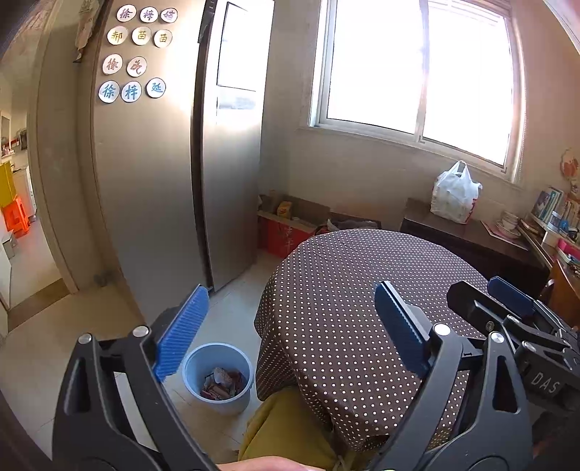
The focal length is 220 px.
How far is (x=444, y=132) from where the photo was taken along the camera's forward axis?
1.103m

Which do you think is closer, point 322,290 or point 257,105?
point 322,290

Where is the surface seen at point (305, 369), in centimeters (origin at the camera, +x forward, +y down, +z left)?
(23.8, 18.0, -1.8)

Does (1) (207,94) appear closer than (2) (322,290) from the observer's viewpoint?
No

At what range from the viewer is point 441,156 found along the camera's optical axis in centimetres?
106.4

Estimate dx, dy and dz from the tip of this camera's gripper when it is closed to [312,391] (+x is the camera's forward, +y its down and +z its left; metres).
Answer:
(0.083, 0.164, -0.026)

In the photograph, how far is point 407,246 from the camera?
549mm

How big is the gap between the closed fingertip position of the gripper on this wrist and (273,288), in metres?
0.261

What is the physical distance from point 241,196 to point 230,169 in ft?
0.654

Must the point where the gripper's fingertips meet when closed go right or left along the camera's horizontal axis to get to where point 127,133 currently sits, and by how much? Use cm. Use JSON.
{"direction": "left", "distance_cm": 50.5}

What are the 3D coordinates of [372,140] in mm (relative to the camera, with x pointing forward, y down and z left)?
(1245, -520, -497)

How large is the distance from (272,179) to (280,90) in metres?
0.684

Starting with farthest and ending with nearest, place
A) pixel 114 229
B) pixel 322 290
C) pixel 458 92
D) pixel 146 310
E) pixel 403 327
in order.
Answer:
pixel 458 92
pixel 146 310
pixel 114 229
pixel 322 290
pixel 403 327

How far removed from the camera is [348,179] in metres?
1.407

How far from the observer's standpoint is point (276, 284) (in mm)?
388

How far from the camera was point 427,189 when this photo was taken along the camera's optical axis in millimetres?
1168

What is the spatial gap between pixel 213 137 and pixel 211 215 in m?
0.366

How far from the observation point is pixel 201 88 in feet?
2.316

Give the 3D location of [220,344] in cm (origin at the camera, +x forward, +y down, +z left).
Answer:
(67.9, 41.7, 24.5)

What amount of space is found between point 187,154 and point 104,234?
0.448m

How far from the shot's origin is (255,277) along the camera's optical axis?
141.5cm

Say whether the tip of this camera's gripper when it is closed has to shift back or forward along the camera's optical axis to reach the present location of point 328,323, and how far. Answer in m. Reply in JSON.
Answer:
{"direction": "forward", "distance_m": 0.183}

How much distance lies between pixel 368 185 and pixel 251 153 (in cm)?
74.4

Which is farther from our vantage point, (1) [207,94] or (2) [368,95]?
(2) [368,95]

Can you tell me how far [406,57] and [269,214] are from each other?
1.464 meters

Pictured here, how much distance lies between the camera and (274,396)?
387 millimetres

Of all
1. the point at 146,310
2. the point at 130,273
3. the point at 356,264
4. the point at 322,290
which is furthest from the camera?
the point at 146,310
